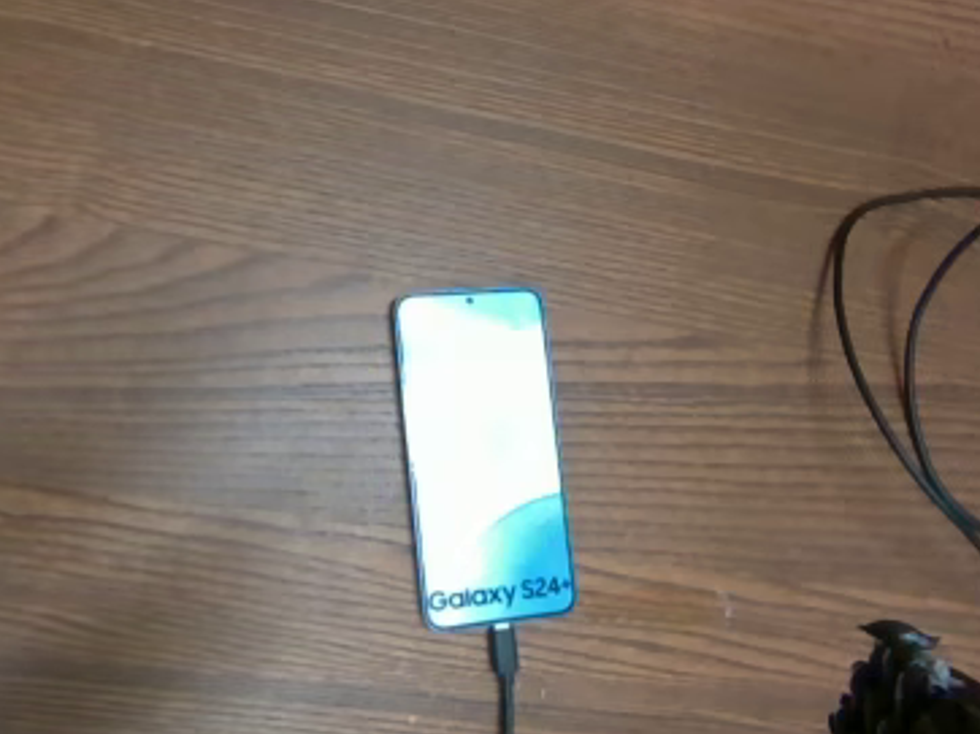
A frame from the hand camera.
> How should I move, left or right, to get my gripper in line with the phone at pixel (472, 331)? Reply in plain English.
In the photo, the phone is found to the right of the gripper.
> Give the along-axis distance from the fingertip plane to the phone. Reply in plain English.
The gripper's remaining advance to be level with the phone is 32.0 centimeters.
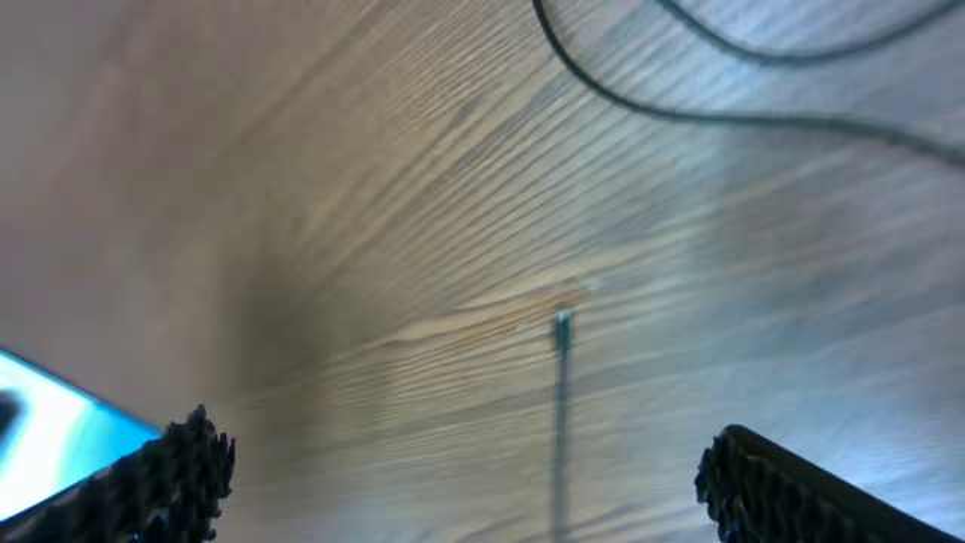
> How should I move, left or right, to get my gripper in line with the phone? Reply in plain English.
In the photo, the phone is found to the left of the gripper.
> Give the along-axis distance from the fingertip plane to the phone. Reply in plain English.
The gripper's remaining advance to be level with the phone is 8.8 centimeters.
